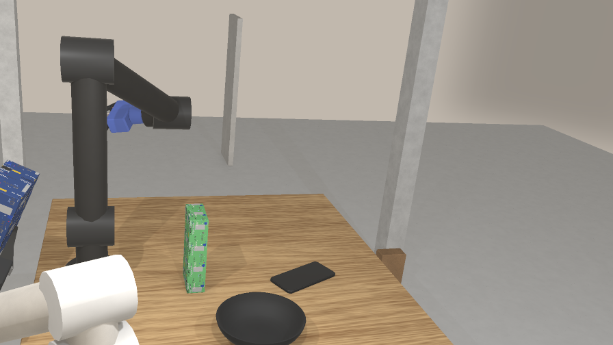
The segment joining the phone @ (302, 277) and the box @ (195, 248) has a length of 1 foot.
The phone @ (302, 277) sits 5 feet from the camera.
The camera is separated from the bowl @ (260, 319) by 4 feet.
The box @ (195, 248) is at a depth of 4 feet.
The point at (97, 243) is at a depth of 4 feet.
The point at (198, 254) is at a depth of 4 feet.
